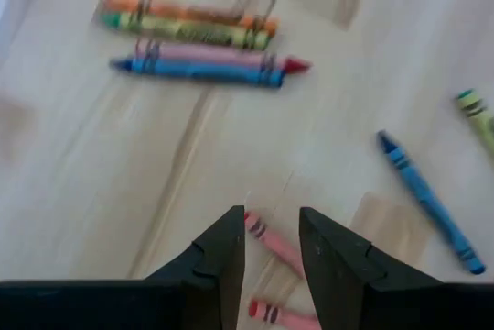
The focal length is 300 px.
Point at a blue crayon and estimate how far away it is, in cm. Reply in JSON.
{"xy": [430, 203], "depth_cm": 15.9}
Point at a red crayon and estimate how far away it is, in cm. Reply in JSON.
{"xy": [277, 244], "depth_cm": 15.7}
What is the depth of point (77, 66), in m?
0.158
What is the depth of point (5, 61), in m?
0.157
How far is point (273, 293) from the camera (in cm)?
15.9
